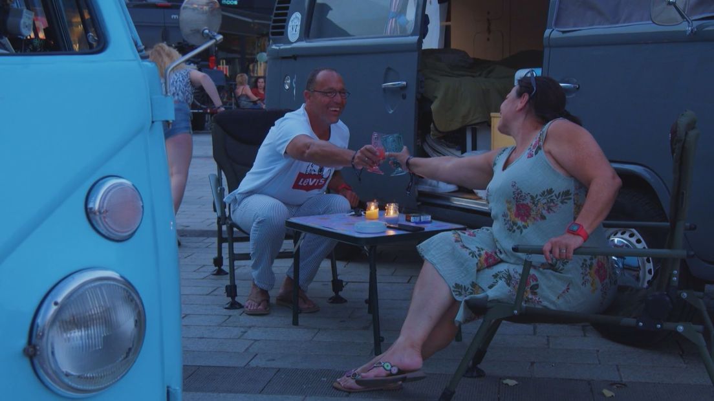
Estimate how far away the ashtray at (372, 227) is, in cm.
409.8
